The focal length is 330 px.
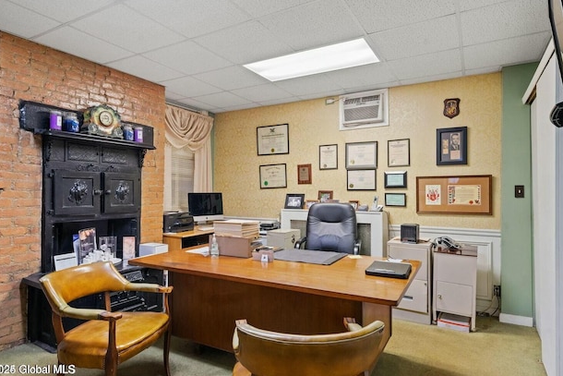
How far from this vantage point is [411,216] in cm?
399

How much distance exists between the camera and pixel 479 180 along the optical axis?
362cm

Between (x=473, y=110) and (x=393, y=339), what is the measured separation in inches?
101

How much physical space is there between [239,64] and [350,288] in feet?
8.32

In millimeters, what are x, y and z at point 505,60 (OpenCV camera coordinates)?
(2162, -1230, 3242)

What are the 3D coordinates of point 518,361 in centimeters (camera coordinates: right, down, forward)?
(182, 134, 257)

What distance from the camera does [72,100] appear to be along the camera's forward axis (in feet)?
10.3

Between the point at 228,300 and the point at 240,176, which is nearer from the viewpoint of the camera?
the point at 228,300

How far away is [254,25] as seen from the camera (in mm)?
2591

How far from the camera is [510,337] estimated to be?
3.01 meters

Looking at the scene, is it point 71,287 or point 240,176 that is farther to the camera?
point 240,176

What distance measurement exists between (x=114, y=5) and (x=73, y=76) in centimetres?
121

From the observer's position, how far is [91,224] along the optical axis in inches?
135

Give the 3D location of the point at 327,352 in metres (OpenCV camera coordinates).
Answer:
(0.15, 0.54, 1.08)

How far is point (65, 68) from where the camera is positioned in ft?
10.1

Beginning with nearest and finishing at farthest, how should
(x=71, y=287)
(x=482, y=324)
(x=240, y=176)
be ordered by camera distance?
(x=71, y=287), (x=482, y=324), (x=240, y=176)

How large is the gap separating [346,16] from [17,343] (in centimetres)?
370

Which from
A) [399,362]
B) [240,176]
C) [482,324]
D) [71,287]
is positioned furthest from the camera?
[240,176]

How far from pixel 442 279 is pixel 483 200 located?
3.33 ft

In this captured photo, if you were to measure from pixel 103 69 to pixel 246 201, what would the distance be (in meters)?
2.61

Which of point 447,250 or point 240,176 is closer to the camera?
point 447,250

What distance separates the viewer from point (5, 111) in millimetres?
2659

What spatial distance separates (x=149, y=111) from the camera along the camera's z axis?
388cm
